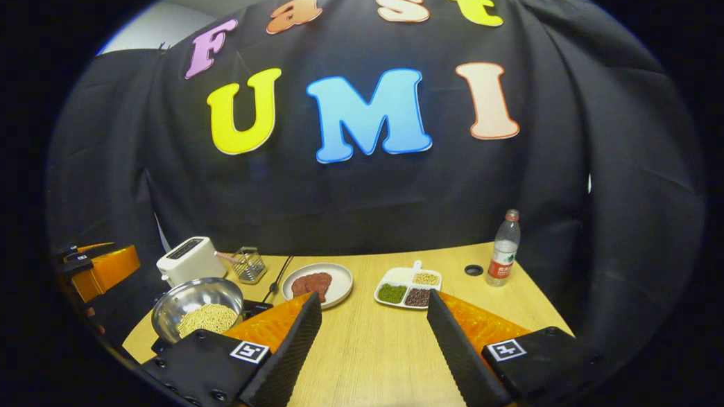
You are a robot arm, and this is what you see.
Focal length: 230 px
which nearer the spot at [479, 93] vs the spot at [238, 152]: the spot at [479, 93]
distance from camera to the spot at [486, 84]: 51 cm
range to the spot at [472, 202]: 64 cm
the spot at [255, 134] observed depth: 64 cm
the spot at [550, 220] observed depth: 60 cm
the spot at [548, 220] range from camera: 60 cm
